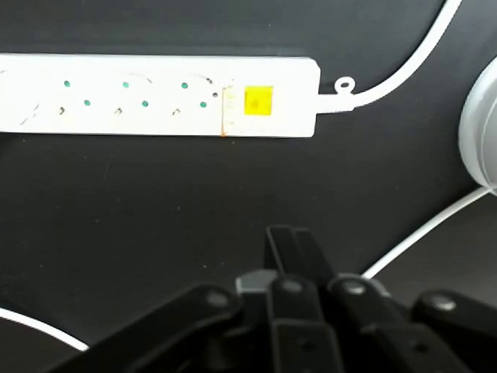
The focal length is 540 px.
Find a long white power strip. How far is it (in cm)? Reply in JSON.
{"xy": [99, 94], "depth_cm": 38.6}
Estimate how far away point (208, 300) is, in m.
0.119
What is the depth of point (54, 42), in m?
0.395
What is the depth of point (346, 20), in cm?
38.1
